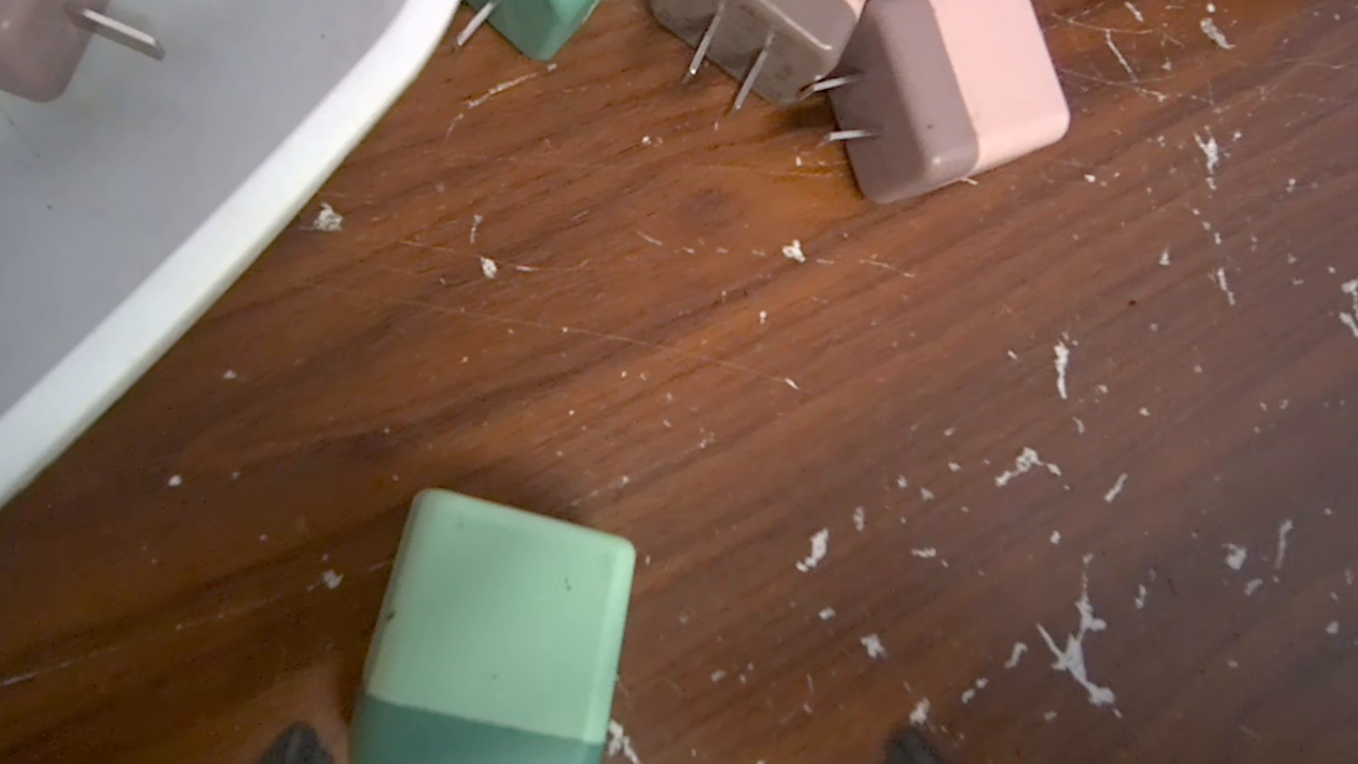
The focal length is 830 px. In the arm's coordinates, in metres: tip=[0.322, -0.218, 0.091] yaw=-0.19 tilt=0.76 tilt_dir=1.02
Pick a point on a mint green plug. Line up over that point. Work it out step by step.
Mint green plug: at (497, 660)
Spot straight below the gripper: (507, 666)
Gap right in the picture ~ -0.001 m
Gap up in the picture ~ 0.001 m
Picture right, in the arm's axes = (cos(yaw), sin(yaw)) = (cos(-0.19), sin(-0.19)) = (0.982, -0.189)
Picture up, in the arm's axes = (-sin(yaw), cos(yaw)) = (0.189, 0.982)
Move = gap right * picture right + gap up * picture up = -0.001 * (0.982, -0.189) + 0.001 * (0.189, 0.982) = (-0.001, 0.001) m
New position = tip + move = (0.322, -0.218) + (-0.001, 0.001) = (0.321, -0.217) m
Distance to move = sqrt((-0.001)**2 + 0.001**2) = 0.001 m
Already lined up (within 0.02 m)? 0.001 < 0.02, so yes
